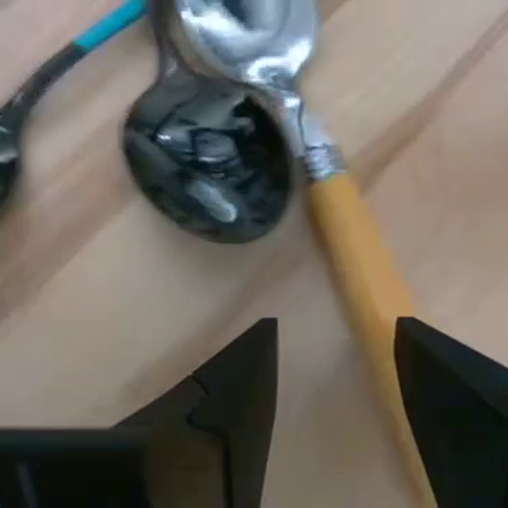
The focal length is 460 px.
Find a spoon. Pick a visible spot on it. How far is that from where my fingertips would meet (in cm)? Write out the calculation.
Where the fingertips would meet: pixel (335, 334), depth ≈ 10.9 cm
Spoon: pixel (202, 140), depth ≈ 10.9 cm
Forward = object depth - fingertip depth = 10.9 - 10.9 = 0.0 cm
Right of the fingertips ≈ -3.2 cm
Down from the fingertips ≈ -4.6 cm
Total distance = √(forward² + right² + down²) = √(0.0² + (-3.2)² + (-4.6)²) = 5.6 cm
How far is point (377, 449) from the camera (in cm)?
11.6
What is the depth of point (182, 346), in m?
0.117
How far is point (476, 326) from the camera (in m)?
0.128
